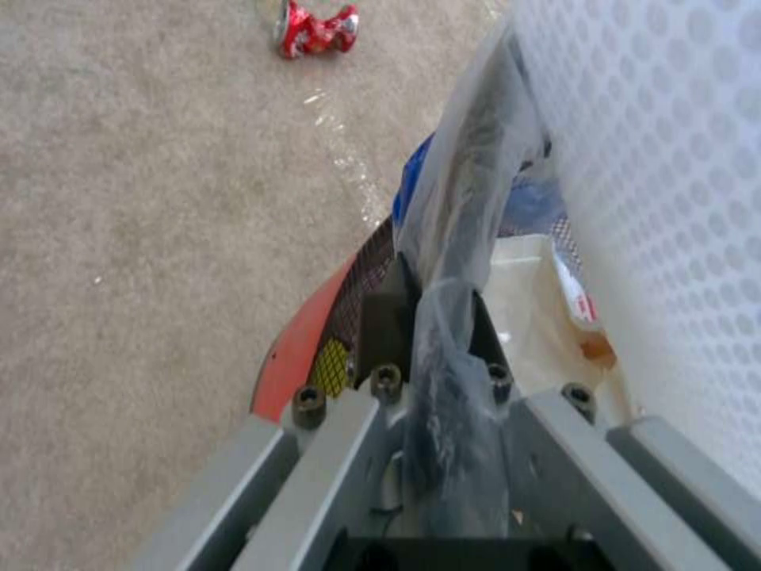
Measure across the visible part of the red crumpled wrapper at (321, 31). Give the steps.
Real size ≈ 12.0 cm
Endpoints: (274, 28), (357, 34)
Size in pixels = √((357 − 274)² + (34 − 28)²) = 83 px
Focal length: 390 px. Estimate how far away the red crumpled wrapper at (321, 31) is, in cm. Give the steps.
Depth = focal length × real size ÷ size in pixels = 390 × 12.0 ÷ 83 = 56.4 cm
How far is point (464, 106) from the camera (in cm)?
12.7
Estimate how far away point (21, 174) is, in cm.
37.8
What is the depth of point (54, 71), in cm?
42.6
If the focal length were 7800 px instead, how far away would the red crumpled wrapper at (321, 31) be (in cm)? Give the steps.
Depth = focal length × real size ÷ size in pixels = 7800 × 12.0 ÷ 83 = 1127.7 cm
